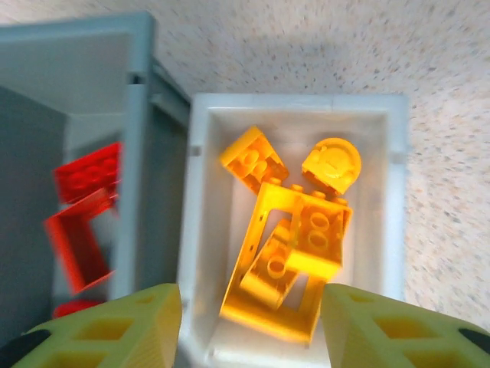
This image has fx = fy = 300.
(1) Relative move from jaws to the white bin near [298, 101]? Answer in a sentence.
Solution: Relative to the gripper's fingertips, the white bin near [298, 101] is positioned 28 millimetres right, 41 millimetres up and 104 millimetres forward.
